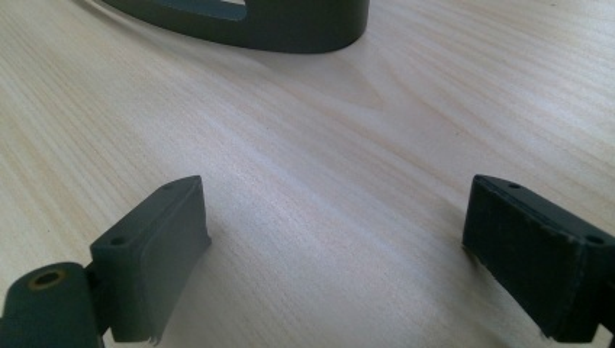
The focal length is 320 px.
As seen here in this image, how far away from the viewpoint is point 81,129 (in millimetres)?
165

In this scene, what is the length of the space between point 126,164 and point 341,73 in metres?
0.125

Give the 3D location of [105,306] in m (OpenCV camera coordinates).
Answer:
(-0.041, 0.027, 0.064)

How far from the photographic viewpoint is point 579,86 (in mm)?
174

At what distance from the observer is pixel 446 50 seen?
19.3cm

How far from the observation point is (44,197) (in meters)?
0.143

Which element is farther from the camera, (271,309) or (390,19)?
(390,19)

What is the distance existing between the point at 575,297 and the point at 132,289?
9.0cm

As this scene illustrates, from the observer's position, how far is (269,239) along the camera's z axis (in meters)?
0.130

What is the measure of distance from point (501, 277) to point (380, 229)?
0.169 feet

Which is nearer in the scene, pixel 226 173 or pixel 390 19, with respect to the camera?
pixel 226 173

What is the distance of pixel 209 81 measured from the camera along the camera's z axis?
7.17 inches

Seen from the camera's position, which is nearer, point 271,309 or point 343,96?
point 271,309

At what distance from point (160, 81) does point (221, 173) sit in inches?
3.06

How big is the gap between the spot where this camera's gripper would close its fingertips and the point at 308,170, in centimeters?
3.7

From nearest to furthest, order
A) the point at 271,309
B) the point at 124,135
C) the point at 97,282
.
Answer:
the point at 97,282 < the point at 271,309 < the point at 124,135

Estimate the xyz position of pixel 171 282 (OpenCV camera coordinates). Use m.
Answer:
(-0.033, 0.027, 0.077)

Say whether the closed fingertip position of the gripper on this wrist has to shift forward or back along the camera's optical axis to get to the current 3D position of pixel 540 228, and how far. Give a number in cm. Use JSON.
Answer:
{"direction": "back", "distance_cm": 4.2}

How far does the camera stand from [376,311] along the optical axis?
11.5cm

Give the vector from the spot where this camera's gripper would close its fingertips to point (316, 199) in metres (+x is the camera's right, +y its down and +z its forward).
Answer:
(-0.004, 0.005, 0.027)

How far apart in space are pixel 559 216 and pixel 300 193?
0.092 m

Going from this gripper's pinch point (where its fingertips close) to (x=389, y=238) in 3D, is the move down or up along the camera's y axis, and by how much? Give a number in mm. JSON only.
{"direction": "down", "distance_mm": 20}

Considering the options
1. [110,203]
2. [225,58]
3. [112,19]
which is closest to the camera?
[110,203]

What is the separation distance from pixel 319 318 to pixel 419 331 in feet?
0.117

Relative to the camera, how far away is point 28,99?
0.177 m

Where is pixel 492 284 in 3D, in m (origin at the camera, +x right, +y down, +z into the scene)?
(0.070, 0.042, 0.118)

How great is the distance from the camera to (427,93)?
0.174 m
